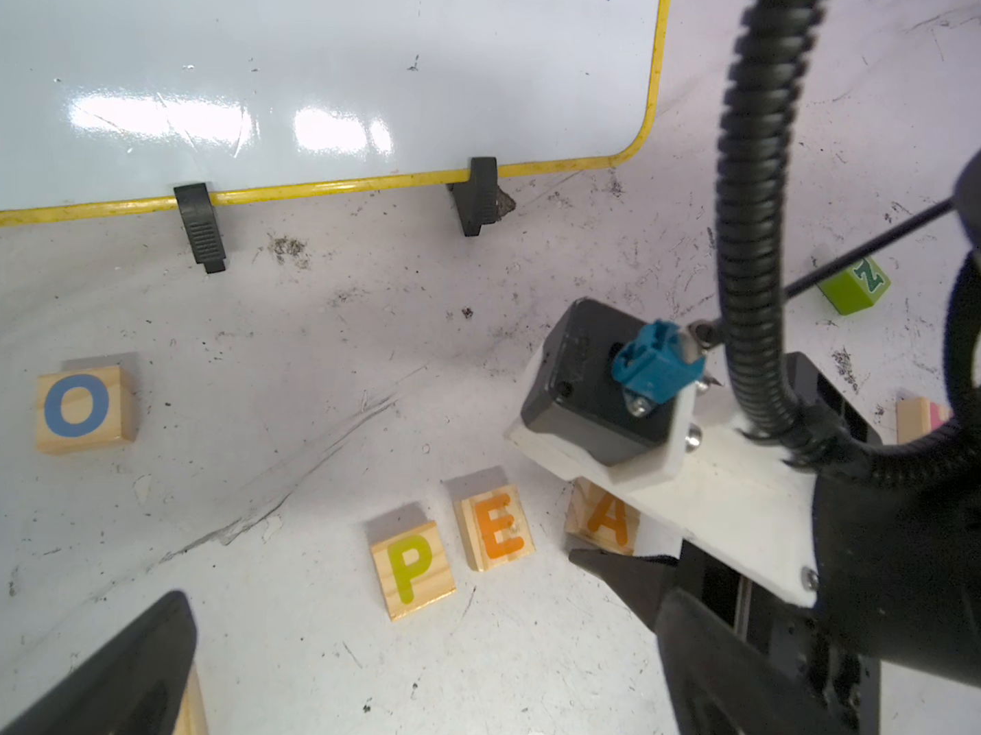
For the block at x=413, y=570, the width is 0.030 m.
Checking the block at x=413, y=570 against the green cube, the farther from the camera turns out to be the green cube.
